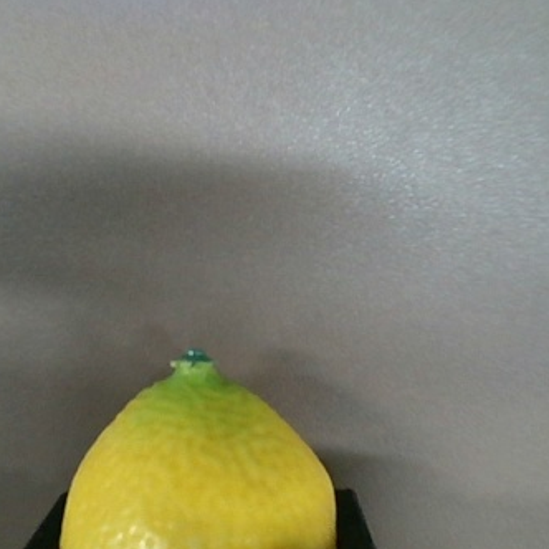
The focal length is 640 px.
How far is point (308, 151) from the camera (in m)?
0.153
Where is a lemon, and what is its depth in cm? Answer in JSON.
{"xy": [197, 541], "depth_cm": 10.7}
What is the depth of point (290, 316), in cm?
16.0
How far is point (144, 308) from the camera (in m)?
0.160
